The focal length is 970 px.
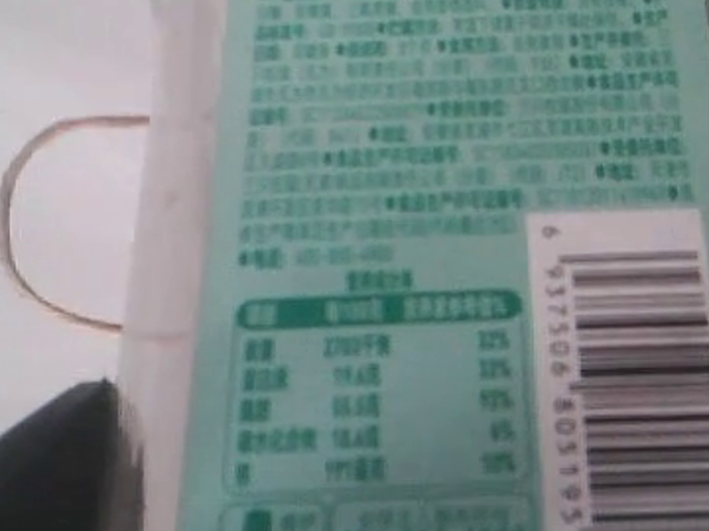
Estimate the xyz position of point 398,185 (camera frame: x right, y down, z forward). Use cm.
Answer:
(0.4, -0.8, 9.2)

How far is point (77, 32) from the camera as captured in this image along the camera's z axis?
0.644 meters

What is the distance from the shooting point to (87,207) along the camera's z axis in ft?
2.015

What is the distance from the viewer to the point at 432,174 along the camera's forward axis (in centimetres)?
9.2

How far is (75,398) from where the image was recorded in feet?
0.374

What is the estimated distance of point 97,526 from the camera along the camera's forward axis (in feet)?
0.342

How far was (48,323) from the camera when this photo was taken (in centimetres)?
57.0

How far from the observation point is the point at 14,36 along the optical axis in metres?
0.615

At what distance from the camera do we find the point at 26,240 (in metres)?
0.584

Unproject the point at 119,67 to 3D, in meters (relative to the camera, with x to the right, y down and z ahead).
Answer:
(-0.155, -0.132, 0.656)

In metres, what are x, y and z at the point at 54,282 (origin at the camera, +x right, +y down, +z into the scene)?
(-0.171, 0.008, 0.585)

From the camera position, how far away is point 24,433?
0.106m
